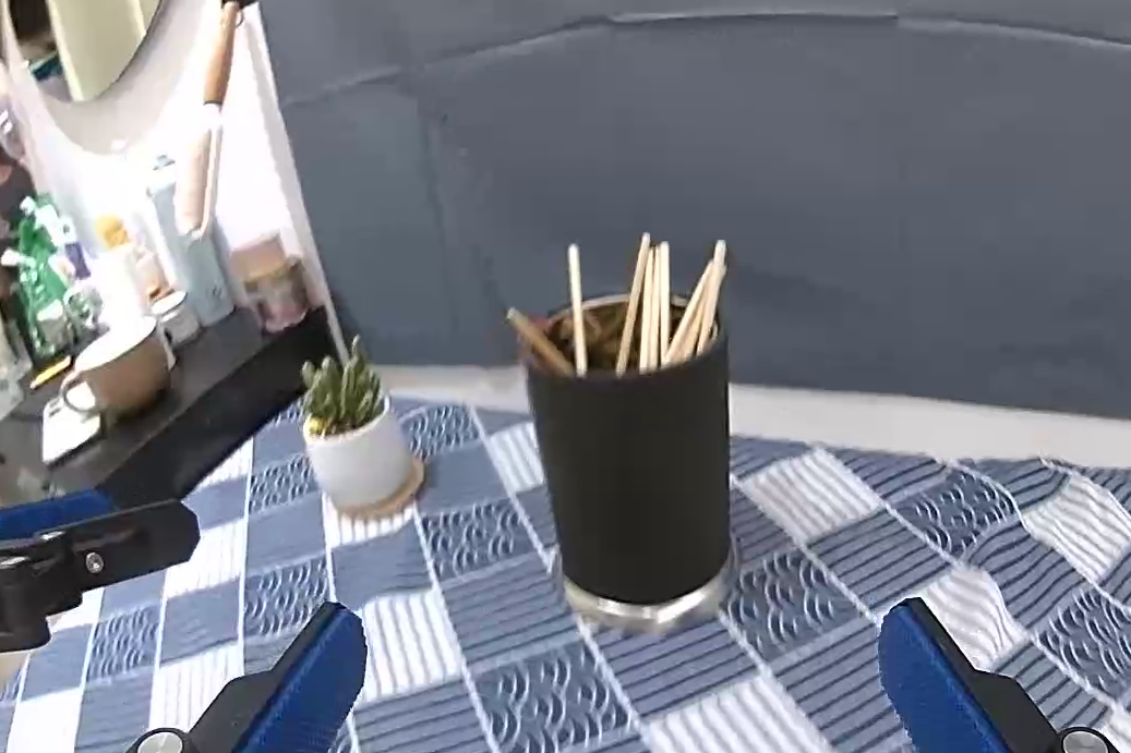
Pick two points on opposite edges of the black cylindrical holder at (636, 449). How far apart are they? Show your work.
Real size ≈ 9.6 cm
Edge pixels: (550, 495), (727, 470)
Apparent size = √((727 − 550)² + (495 − 470)²) = 179 px
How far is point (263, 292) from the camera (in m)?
0.656
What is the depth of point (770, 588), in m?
0.395
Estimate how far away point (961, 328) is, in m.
0.481
